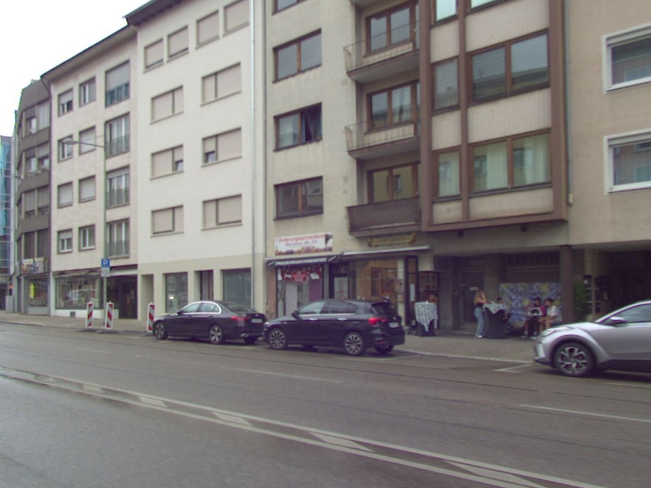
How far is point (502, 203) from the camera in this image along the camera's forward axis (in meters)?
18.2

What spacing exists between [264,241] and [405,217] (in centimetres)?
713

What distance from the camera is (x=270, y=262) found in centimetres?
2374

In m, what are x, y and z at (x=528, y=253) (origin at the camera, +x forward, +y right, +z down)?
(19.70, 6.71, 0.32)

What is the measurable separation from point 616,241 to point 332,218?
9.67 metres

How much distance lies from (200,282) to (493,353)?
15.6 meters

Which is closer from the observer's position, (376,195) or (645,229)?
(645,229)

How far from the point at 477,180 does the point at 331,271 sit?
6.68 m

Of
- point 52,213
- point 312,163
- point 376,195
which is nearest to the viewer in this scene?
point 312,163

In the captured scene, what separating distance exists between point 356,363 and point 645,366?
5.80 meters

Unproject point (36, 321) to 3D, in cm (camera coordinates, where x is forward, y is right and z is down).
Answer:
(3472, -1858, 480)

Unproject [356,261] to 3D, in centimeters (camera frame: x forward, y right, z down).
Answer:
(2155, 111, 63)

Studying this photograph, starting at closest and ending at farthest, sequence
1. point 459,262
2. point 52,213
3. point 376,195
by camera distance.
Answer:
1. point 459,262
2. point 376,195
3. point 52,213

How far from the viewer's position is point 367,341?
14736mm

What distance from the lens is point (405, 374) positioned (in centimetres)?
1147

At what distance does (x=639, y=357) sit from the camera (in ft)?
35.3

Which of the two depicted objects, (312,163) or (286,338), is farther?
(312,163)

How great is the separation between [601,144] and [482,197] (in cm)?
344

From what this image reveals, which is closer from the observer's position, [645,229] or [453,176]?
[645,229]

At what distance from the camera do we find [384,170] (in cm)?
2173

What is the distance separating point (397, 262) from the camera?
20.6 m

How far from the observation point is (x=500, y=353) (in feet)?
52.4

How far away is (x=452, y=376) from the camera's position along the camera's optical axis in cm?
1127
